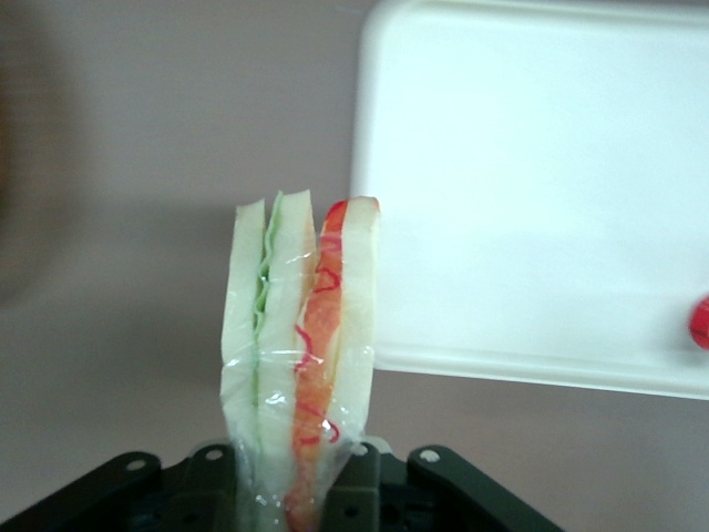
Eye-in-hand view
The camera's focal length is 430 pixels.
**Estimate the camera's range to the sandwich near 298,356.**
Approximately 13.0 centimetres.

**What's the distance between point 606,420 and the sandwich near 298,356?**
Approximately 32.6 centimetres.

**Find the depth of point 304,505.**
Approximately 11.5 centimetres.

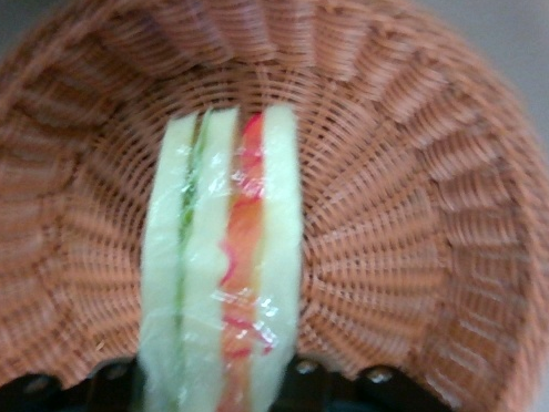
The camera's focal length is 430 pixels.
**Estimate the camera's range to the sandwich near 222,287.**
Approximately 13.4 centimetres.

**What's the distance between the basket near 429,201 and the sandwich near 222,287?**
Approximately 14.1 centimetres.

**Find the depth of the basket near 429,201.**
Approximately 23.0 centimetres.

